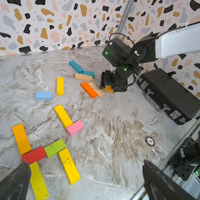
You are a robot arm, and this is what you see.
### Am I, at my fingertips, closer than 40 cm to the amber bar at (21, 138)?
yes

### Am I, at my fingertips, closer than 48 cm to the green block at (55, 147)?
yes

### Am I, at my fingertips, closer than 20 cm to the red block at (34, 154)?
no

